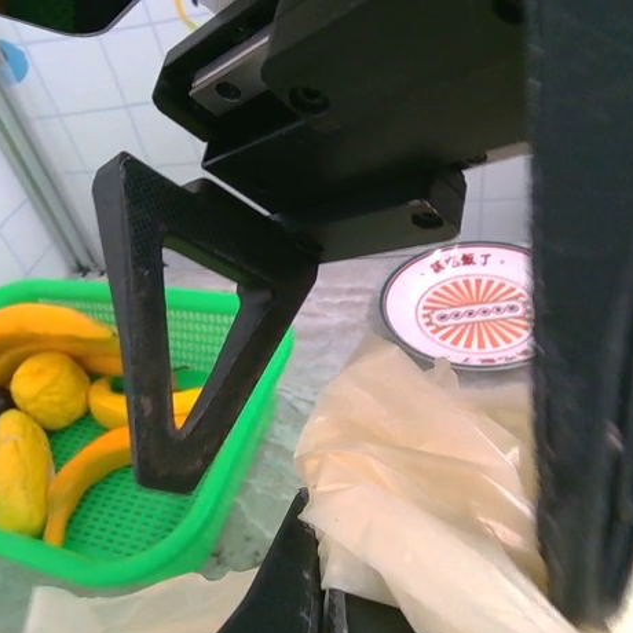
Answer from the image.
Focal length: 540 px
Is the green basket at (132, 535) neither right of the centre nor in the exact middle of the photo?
yes

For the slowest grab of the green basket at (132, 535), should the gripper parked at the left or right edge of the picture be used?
right

